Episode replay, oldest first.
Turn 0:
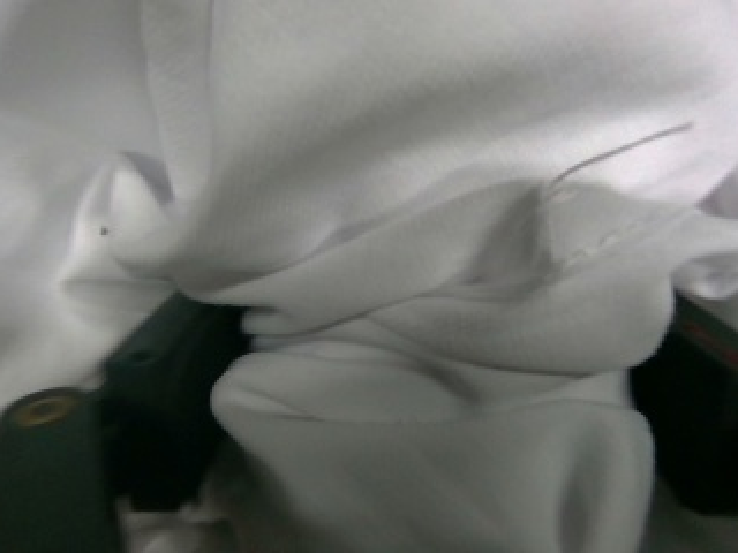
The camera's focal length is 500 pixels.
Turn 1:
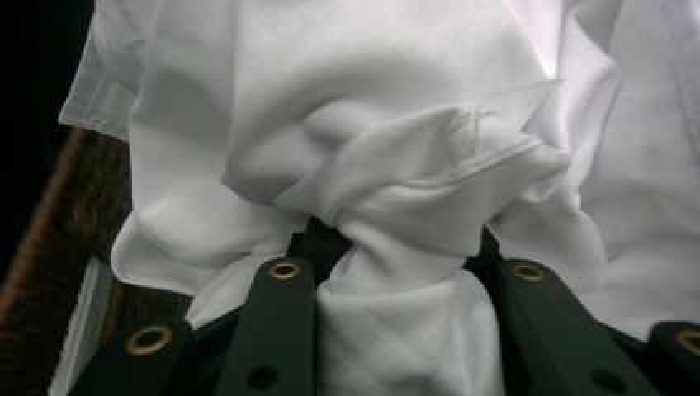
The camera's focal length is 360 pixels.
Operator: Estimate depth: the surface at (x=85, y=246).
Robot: Approx. 17 cm
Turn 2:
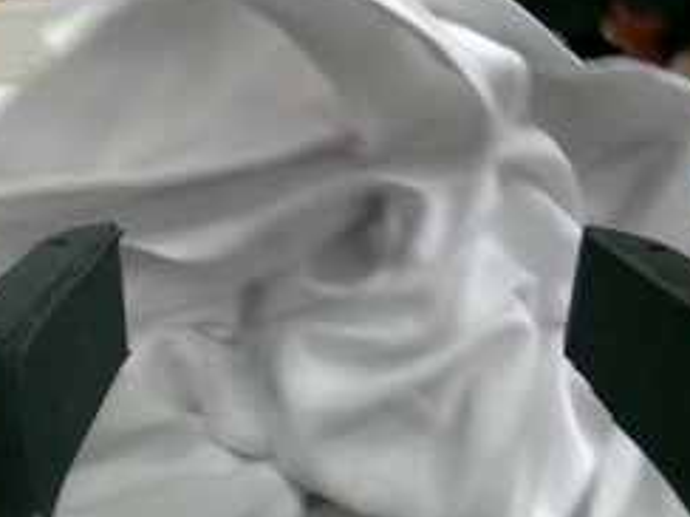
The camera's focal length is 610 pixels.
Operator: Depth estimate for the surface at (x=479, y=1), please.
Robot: Approx. 14 cm
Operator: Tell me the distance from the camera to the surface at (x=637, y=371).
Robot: Approx. 8 cm
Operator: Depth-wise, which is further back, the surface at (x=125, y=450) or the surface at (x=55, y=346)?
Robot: The surface at (x=125, y=450)
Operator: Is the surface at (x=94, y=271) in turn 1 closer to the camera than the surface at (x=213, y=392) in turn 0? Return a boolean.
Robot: False
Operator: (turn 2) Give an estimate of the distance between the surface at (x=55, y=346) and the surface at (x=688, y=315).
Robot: Approx. 8 cm
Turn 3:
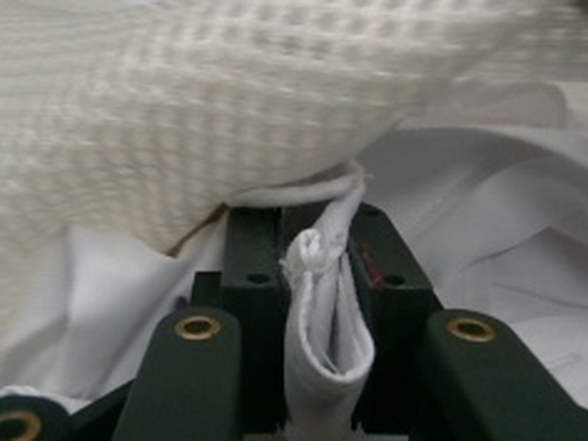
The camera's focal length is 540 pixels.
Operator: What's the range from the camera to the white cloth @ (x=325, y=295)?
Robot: Approx. 8 cm
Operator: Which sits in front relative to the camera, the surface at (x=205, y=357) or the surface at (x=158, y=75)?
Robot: The surface at (x=205, y=357)
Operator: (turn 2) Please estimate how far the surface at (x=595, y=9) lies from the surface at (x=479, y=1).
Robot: Approx. 4 cm
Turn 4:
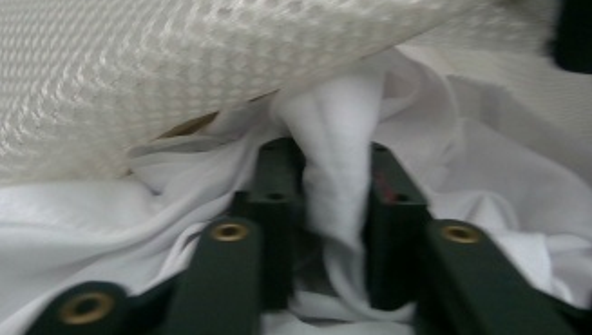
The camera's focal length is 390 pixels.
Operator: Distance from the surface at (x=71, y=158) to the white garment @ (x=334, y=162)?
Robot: Approx. 7 cm
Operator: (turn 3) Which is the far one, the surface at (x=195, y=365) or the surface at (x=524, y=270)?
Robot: The surface at (x=524, y=270)
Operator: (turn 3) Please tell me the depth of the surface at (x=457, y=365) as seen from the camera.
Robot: Approx. 7 cm
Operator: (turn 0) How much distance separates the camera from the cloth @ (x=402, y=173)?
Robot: Approx. 7 cm
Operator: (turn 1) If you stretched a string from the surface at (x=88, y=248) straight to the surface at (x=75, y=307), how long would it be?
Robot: Approx. 3 cm
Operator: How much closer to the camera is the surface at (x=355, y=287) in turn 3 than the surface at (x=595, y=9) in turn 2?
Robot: 8 cm
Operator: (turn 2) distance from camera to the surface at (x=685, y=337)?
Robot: Approx. 8 cm
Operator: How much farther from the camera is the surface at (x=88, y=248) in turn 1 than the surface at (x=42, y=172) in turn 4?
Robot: 6 cm
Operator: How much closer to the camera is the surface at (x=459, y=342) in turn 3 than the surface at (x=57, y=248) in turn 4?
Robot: 3 cm
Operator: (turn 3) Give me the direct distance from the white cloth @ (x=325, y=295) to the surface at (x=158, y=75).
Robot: Approx. 4 cm
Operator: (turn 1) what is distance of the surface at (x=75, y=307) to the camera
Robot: Approx. 15 cm
